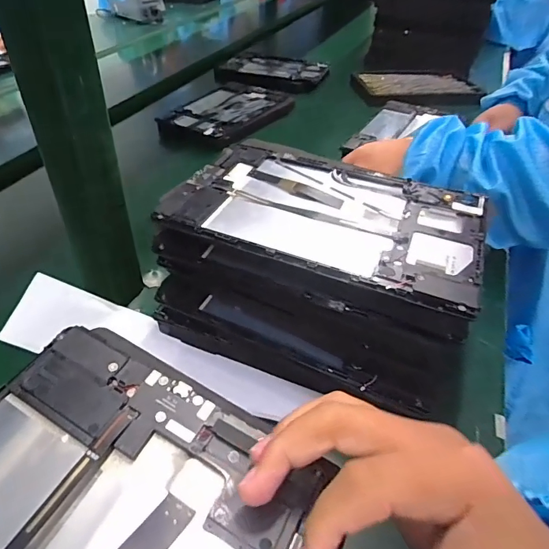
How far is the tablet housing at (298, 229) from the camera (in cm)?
34.7
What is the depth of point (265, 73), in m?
1.000
